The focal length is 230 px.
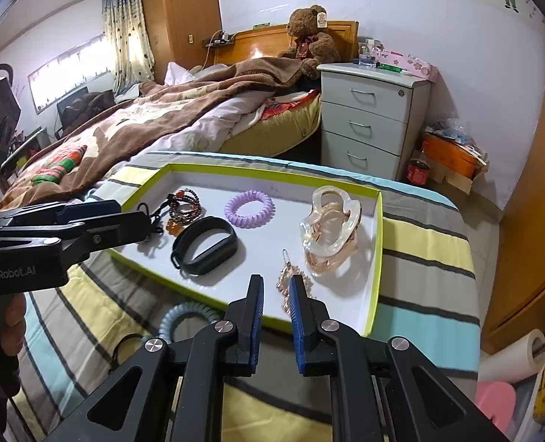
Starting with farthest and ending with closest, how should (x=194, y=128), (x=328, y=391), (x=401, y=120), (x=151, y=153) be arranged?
(x=401, y=120)
(x=194, y=128)
(x=151, y=153)
(x=328, y=391)

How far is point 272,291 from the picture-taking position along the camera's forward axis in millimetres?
180

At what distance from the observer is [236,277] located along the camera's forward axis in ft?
0.631

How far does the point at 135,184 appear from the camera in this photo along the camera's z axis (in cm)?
33.4

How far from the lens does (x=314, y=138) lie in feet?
3.581

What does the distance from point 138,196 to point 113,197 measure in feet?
0.368

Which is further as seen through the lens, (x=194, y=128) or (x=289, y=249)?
(x=194, y=128)

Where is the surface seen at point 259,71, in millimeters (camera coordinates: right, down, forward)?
(-64, -706, 911)

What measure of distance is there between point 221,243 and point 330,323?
13.9 centimetres

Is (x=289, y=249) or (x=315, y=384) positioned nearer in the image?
(x=315, y=384)

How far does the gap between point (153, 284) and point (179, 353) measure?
153 mm

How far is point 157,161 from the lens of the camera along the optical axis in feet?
1.264

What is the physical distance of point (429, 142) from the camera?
0.808 meters

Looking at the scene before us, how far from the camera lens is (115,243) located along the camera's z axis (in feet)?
0.346

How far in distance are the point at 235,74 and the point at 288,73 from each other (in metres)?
0.329

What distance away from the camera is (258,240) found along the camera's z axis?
0.221 m

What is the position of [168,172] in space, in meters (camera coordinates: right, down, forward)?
(-0.148, -0.069, 0.298)

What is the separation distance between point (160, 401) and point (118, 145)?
799 millimetres

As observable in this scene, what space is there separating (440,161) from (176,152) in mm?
1039

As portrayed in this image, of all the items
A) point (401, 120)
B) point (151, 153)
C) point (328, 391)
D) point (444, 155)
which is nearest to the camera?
point (328, 391)

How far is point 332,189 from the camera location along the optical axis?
21.7cm

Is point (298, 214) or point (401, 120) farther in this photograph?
point (401, 120)

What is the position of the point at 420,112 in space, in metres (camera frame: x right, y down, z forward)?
(0.644, -0.481, 0.760)
